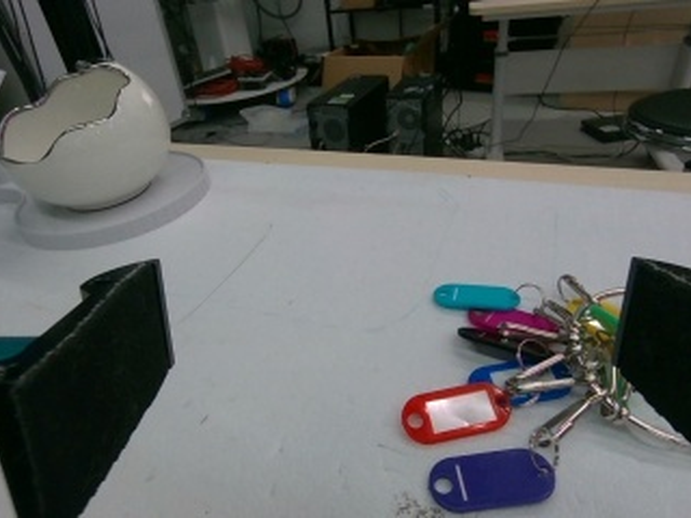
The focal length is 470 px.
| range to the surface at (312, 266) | 0.314 metres |
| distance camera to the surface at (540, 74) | 1.601 metres |
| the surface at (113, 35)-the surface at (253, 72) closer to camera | the surface at (113, 35) |
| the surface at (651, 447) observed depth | 0.186 metres |
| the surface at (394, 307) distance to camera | 0.271 metres |
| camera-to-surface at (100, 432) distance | 0.065 metres |
